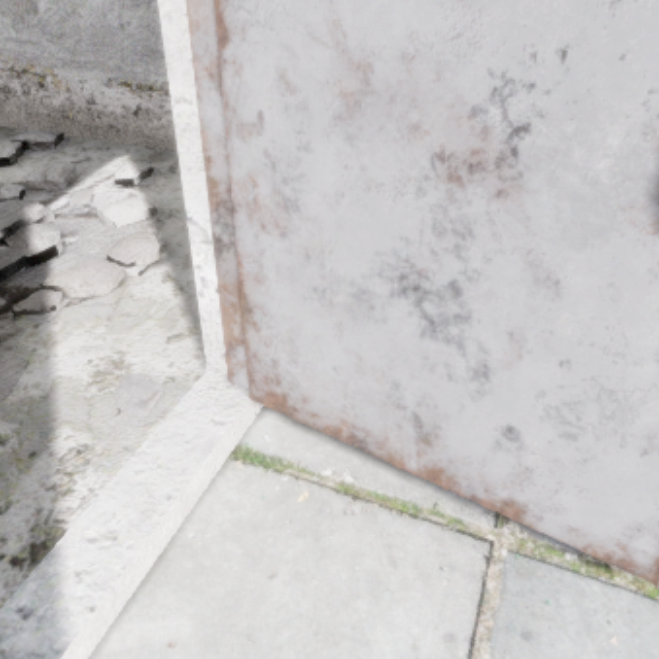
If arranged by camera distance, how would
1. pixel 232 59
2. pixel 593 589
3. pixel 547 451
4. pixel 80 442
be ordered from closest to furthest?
pixel 232 59 < pixel 547 451 < pixel 593 589 < pixel 80 442

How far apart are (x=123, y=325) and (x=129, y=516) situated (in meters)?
0.87

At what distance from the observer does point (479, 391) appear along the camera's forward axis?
1.47 metres

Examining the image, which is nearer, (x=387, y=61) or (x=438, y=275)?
(x=387, y=61)

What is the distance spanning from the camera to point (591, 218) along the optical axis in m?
1.13

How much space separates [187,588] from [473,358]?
2.93 feet

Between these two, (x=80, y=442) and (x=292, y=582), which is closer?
(x=292, y=582)

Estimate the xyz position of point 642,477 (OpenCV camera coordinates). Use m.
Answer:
(0.65, 0.30, 1.36)

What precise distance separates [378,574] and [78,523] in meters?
0.77

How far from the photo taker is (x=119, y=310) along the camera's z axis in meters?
2.37

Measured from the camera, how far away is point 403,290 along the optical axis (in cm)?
143

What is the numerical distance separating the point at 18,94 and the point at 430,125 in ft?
12.7

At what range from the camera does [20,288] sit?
2.48 m

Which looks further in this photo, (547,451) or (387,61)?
(547,451)

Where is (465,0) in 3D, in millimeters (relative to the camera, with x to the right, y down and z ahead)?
(232, -566, 1038)

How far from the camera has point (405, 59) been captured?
1.15 metres

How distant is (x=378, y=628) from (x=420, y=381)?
573mm

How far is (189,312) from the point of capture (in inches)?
92.9

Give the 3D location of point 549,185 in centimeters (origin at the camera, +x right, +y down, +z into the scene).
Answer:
(40, -27, 113)

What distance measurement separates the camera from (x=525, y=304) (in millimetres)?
1286

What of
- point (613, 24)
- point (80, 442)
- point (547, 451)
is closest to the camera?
point (613, 24)

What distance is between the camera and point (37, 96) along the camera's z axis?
13.1 feet

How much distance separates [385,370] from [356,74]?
72 centimetres
